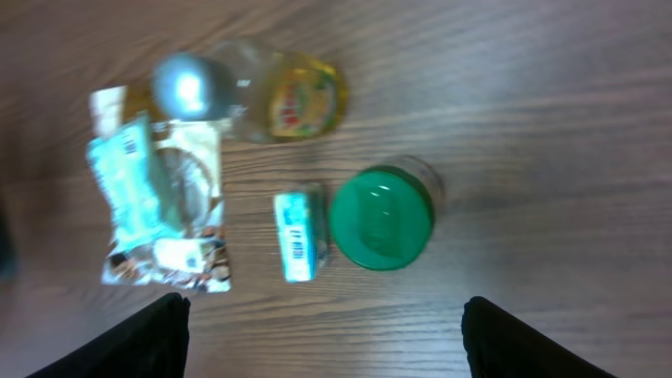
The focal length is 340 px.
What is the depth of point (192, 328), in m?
0.41
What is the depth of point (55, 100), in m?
0.43
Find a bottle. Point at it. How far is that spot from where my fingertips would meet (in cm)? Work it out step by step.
Where the fingertips would meet: at (332, 312), depth ≈ 9.5 cm
Bottle: at (265, 87), depth ≈ 18.3 cm
Forward = object depth − fingertip depth = 18.3 − 9.5 = 8.8 cm
Right of the fingertips ≈ -3.6 cm
Down from the fingertips ≈ -8.8 cm
Distance = √(forward² + right² + down²) = √(8.8² + (-3.6)² + (-8.8)²) = 13.0 cm
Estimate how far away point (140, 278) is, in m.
0.39
